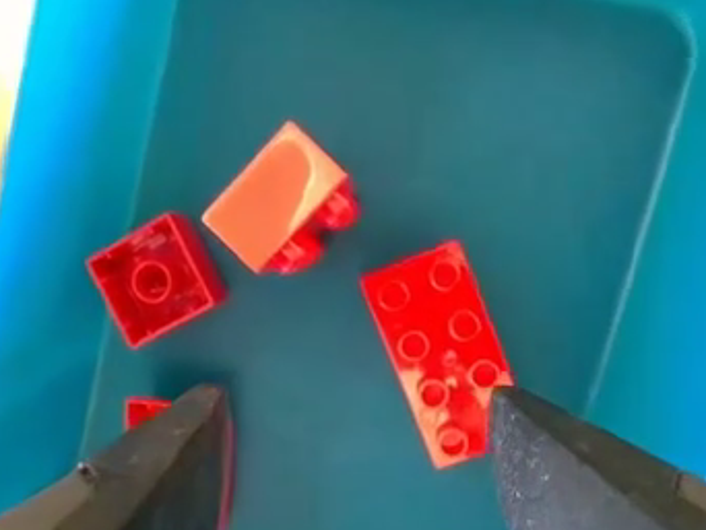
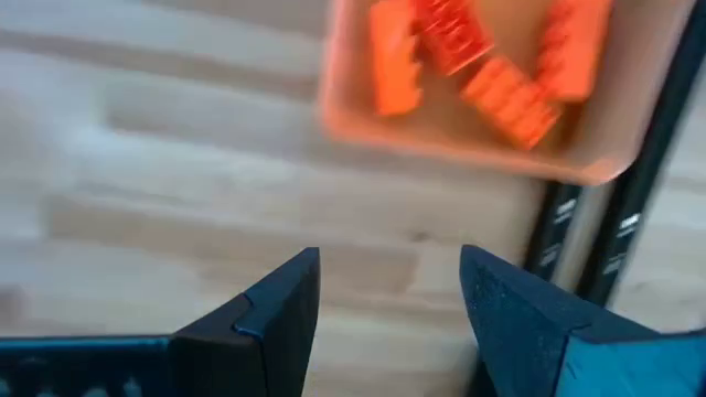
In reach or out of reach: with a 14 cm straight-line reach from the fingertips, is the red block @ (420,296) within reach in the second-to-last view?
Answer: yes
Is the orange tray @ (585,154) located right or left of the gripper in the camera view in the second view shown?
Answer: right
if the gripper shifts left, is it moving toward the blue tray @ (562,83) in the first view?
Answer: no
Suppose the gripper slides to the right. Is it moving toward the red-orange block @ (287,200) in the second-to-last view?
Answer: no
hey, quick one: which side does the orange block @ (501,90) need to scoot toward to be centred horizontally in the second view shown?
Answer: left
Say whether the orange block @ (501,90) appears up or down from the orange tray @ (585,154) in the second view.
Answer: up
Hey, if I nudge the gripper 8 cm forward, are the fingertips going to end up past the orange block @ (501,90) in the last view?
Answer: no
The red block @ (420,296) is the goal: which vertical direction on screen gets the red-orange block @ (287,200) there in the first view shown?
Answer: down
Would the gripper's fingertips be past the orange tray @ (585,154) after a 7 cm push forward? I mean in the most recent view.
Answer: no
